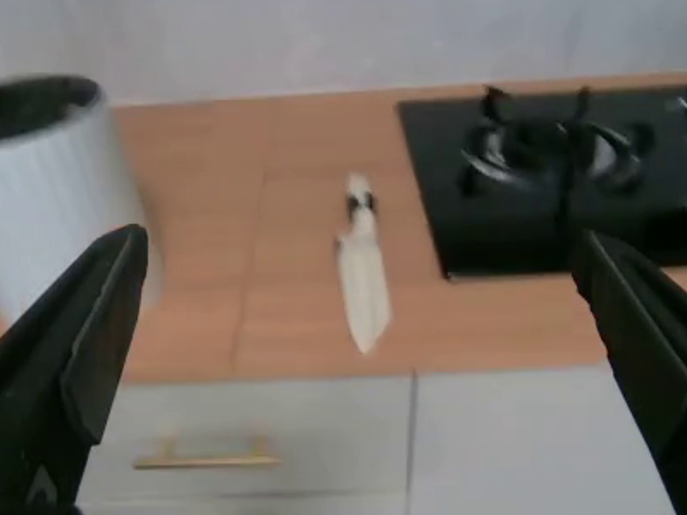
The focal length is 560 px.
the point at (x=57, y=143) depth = 39.7 cm.
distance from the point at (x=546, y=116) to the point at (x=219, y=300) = 49.7 cm.
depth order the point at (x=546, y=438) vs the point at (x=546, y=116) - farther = The point at (x=546, y=116).
